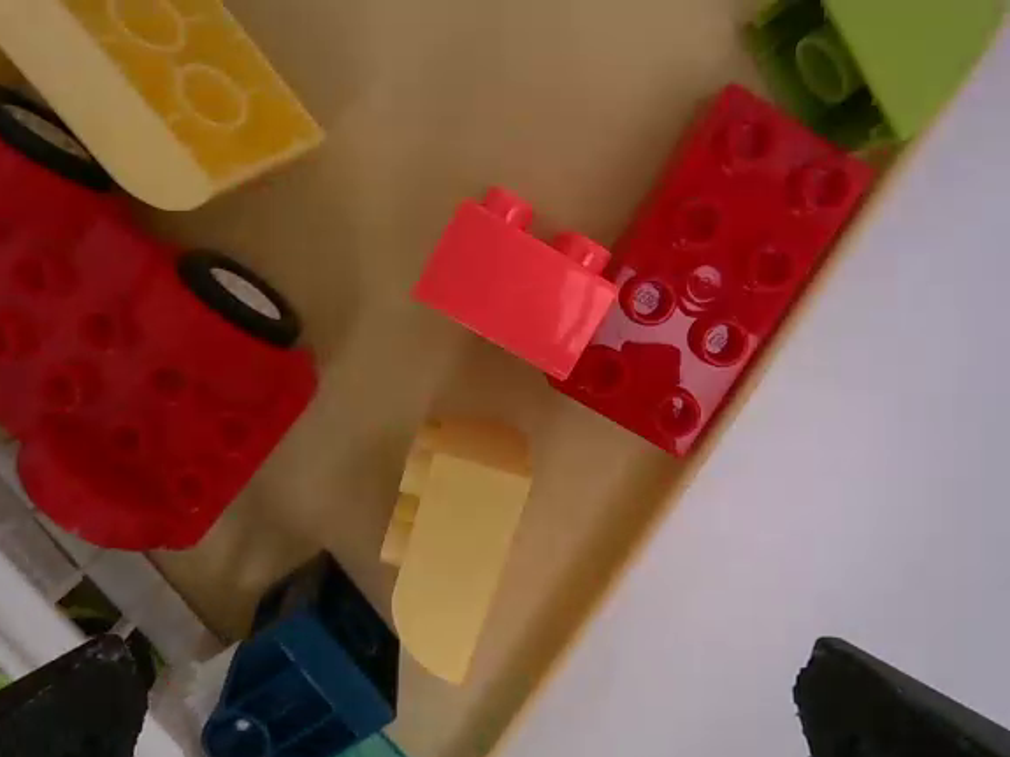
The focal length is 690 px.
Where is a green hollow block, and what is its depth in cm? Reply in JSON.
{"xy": [863, 69], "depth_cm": 11.9}
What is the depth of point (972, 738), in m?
0.065
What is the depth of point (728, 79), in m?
0.139
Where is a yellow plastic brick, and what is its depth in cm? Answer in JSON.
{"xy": [466, 483], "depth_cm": 13.2}
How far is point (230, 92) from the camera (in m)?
0.125
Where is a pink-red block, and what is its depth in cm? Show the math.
Position in the image: (719, 253)
Opposite edges: (611, 419), (802, 126)
Apparent size = √((802 − 611)² + (419 − 126)²) = 350 px
Physical size ≈ 6.3 cm
Distance from the camera = focal length × physical size ÷ apparent size = 690 × 6.3 ÷ 350 = 12.4 cm
